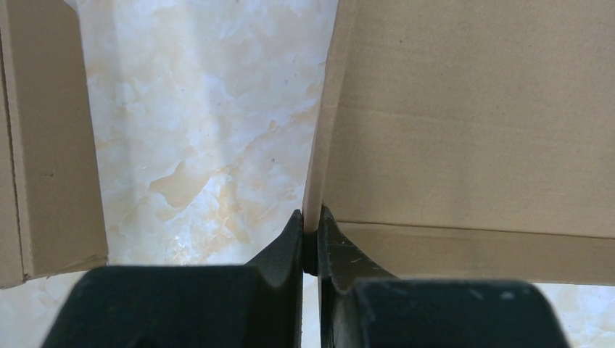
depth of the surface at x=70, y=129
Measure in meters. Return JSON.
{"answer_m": 0.200}
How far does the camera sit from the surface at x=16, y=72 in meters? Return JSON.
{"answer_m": 0.167}
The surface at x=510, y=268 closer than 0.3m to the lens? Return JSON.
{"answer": true}
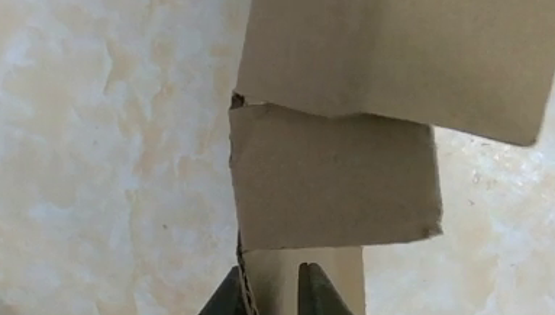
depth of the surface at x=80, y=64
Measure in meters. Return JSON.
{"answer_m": 0.334}
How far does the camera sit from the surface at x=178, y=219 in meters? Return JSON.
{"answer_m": 0.345}
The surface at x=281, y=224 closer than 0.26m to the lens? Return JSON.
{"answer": true}
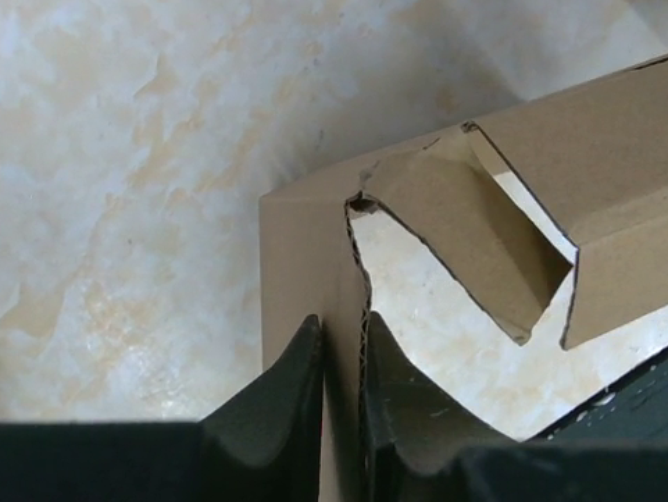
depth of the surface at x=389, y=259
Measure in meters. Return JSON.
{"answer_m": 0.350}
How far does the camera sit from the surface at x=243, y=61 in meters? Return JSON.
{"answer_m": 0.322}
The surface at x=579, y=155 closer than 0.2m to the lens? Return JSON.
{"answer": true}
